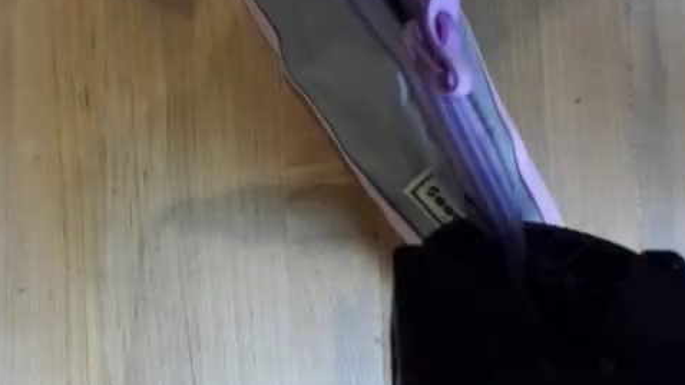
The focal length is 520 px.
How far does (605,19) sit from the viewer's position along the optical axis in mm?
269

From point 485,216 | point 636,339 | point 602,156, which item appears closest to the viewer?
point 636,339

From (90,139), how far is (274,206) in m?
0.100

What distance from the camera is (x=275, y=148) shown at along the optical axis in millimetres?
273

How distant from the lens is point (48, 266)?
0.274 m

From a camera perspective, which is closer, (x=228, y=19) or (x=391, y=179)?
(x=391, y=179)

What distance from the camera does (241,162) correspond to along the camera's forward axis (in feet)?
0.896

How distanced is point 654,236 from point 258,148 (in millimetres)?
212

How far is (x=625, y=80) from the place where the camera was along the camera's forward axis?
0.267 metres

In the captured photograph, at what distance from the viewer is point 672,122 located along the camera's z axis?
0.870 feet

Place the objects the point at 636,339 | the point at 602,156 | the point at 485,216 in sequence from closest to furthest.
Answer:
the point at 636,339 → the point at 485,216 → the point at 602,156

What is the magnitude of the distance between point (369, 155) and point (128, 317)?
0.157 m

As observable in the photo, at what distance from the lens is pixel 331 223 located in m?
0.270

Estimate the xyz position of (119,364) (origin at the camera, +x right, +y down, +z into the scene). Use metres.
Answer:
(-0.111, 0.086, 0.271)

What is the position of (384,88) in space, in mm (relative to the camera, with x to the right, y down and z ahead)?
(15, -36, 178)

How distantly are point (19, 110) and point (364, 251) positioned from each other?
0.191 meters

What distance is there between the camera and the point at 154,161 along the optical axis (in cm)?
27.5

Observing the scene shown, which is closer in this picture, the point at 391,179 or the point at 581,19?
the point at 391,179

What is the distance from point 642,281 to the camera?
14.5 cm

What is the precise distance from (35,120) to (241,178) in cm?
10.9

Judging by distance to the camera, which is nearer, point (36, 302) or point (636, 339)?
point (636, 339)

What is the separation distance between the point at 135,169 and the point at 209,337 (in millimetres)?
93

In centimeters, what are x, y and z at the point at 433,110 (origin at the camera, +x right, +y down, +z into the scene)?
(3.0, -2.7, 16.9)
